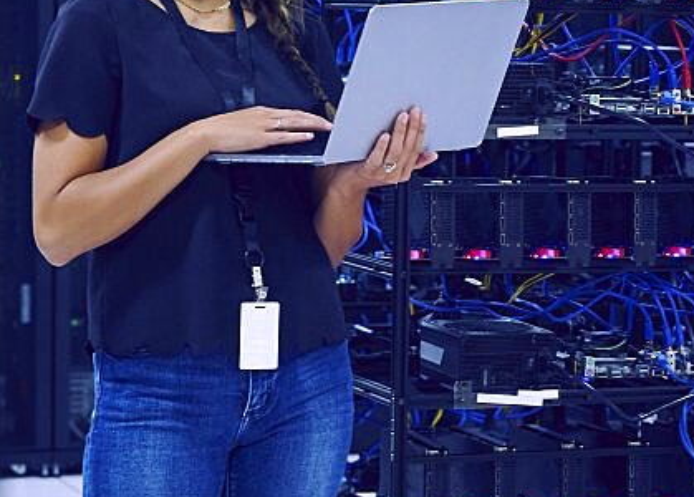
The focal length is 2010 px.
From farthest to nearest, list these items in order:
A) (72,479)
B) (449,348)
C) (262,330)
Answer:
(72,479) → (449,348) → (262,330)

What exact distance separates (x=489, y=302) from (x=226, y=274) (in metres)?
1.26

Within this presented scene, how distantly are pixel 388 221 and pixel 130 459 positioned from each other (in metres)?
1.13

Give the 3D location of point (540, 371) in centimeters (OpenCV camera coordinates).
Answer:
(32, 21, 337)

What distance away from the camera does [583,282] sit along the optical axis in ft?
12.3

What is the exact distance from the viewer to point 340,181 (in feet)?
8.19

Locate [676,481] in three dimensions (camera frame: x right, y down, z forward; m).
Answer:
(0.57, 0.40, 3.47)

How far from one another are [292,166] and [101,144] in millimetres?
242

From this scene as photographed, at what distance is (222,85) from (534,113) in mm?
992

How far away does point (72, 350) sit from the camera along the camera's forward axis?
6329mm

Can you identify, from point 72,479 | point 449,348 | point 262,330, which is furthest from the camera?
point 72,479

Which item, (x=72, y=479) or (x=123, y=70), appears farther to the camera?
(x=72, y=479)

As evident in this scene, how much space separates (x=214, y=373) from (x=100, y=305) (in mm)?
171

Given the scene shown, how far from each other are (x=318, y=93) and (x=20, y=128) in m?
3.64

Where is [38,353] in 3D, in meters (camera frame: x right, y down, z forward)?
(-0.96, 0.33, 6.28)

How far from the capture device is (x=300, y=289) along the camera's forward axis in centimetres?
247

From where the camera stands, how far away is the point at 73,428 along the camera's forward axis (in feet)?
20.6

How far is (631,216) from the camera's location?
3.45m

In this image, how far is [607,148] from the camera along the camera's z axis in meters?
3.75

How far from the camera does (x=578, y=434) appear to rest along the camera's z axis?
11.6 ft

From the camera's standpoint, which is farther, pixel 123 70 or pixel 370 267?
pixel 370 267

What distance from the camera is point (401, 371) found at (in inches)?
129

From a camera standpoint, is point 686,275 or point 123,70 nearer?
point 123,70
